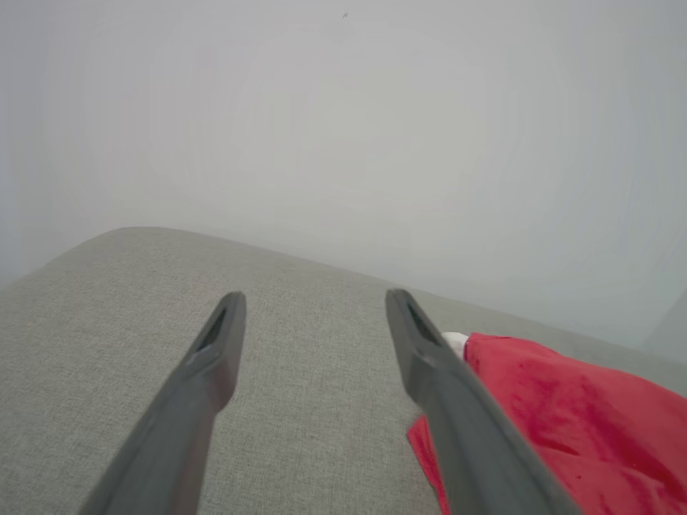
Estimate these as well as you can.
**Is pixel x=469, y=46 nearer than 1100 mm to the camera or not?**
yes

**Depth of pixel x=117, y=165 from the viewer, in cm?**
approx. 61 cm

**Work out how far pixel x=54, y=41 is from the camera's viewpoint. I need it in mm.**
approx. 524 mm

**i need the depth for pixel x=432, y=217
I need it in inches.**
approx. 25 in

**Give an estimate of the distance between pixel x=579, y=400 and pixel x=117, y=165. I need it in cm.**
approx. 73 cm

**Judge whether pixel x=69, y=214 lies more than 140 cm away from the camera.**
no

